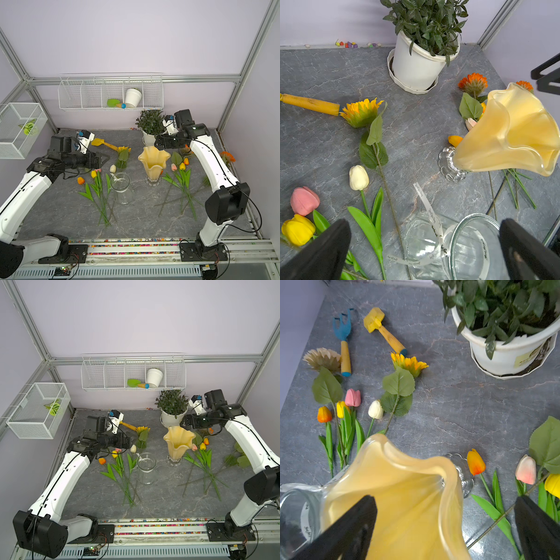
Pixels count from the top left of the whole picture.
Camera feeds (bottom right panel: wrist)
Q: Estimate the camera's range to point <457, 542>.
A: ~10.9 centimeters.
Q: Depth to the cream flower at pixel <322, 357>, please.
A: ~46.4 centimeters.
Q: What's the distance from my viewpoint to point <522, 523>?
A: ~8.2 centimeters.
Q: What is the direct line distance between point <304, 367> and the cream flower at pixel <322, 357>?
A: ~20.6 centimeters.
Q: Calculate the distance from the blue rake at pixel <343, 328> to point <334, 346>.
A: ~7.1 centimeters.
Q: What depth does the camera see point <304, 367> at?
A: ~61.4 centimeters.
